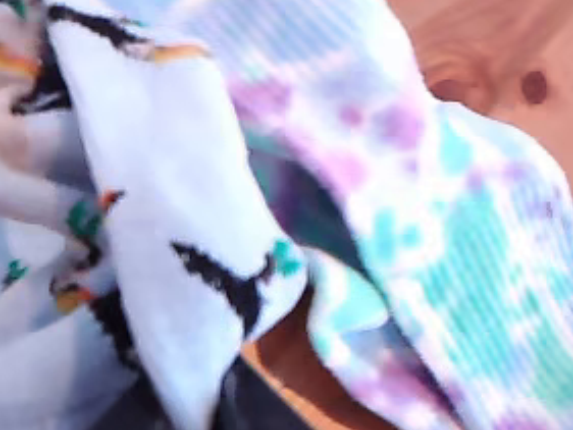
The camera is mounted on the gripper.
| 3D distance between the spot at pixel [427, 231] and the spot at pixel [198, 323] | 6.5 in |
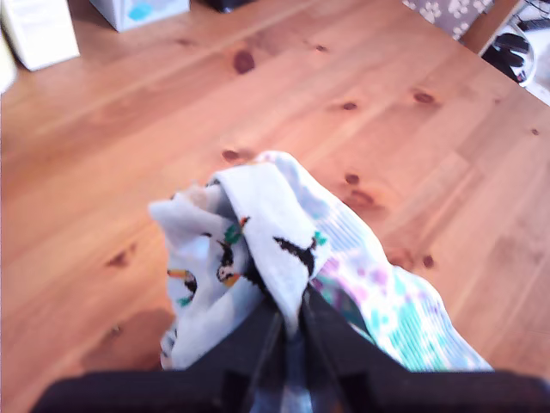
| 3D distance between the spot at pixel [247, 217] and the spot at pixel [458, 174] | 15.1 in |
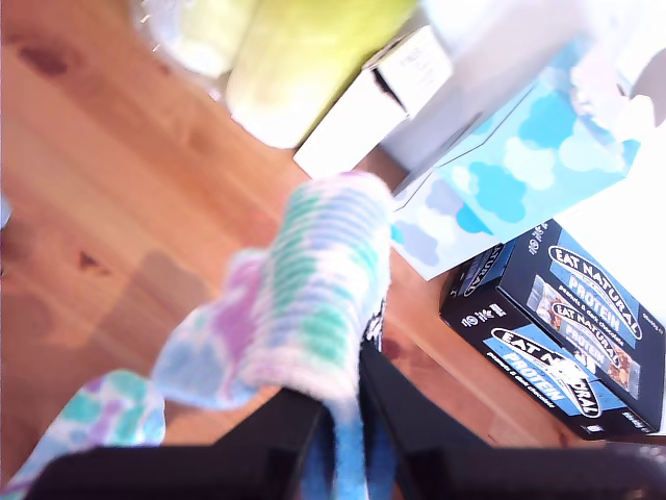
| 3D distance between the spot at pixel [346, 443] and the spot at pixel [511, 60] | 17.4 in |
